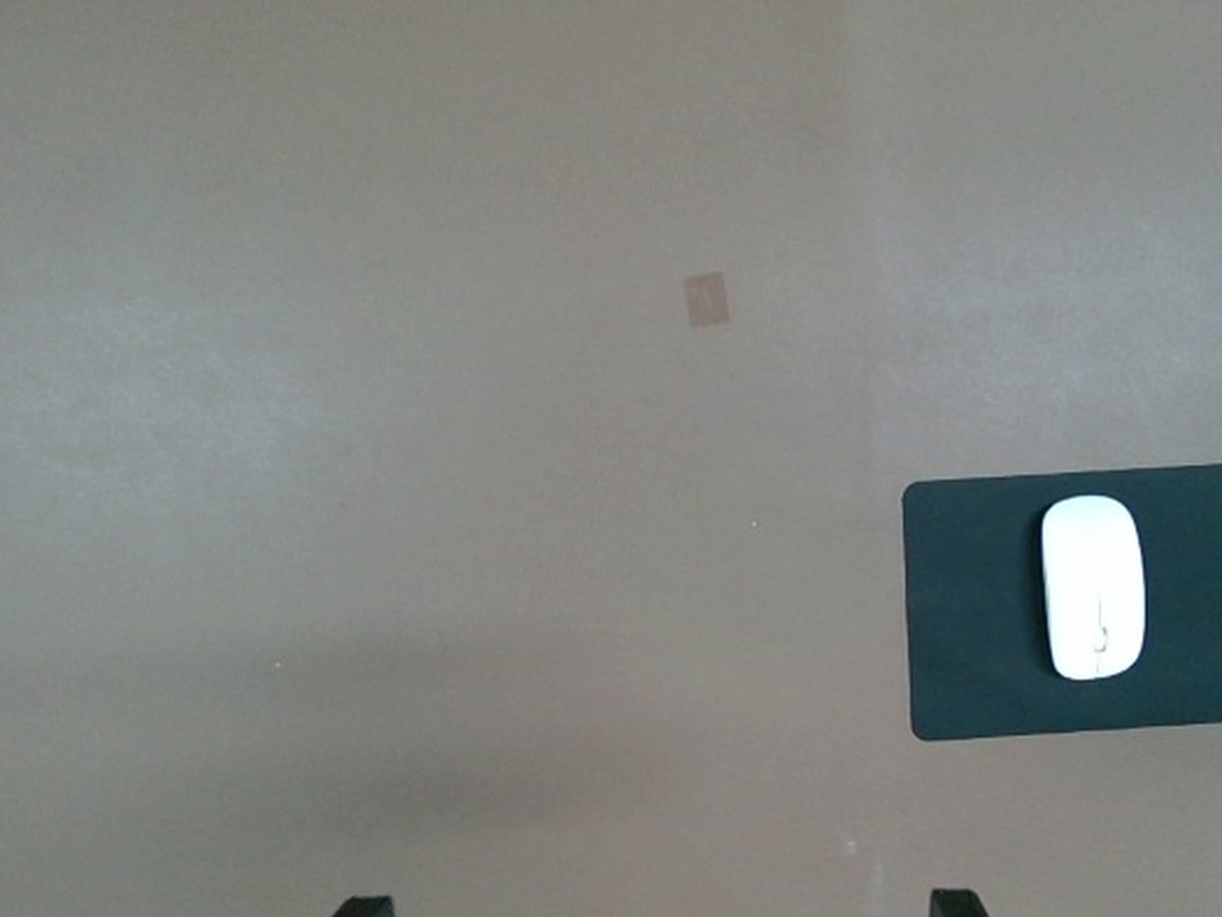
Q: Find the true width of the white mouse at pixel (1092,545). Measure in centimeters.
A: 5.9 cm
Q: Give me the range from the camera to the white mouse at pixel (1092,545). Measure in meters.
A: 0.535 m
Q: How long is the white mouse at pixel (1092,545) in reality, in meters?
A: 0.111 m
